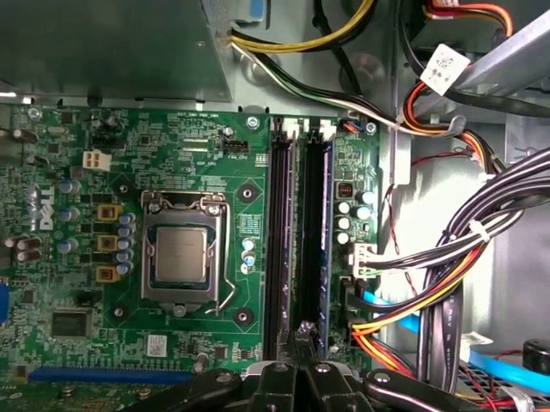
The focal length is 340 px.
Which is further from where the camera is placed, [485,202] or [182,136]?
[182,136]

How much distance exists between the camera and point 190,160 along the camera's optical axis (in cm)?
20.7

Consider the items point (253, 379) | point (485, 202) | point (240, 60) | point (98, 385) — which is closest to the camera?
point (253, 379)

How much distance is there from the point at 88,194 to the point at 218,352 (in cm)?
12.4

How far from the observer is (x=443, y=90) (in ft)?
0.482

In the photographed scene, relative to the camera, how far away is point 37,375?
19.7 centimetres

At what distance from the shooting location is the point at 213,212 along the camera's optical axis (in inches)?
8.04

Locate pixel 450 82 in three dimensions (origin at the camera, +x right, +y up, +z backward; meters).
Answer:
(0.074, 0.053, -0.141)

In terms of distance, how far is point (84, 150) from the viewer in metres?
0.205

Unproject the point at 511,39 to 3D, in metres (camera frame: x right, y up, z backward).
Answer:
(0.080, 0.057, -0.113)

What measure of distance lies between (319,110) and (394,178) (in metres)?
0.064

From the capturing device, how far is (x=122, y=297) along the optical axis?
205 mm

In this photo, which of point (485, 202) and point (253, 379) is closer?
point (253, 379)

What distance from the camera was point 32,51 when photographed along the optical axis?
15.4 cm

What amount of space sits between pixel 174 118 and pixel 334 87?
103 millimetres

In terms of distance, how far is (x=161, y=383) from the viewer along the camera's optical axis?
7.72 inches

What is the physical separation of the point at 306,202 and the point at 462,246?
0.085 m
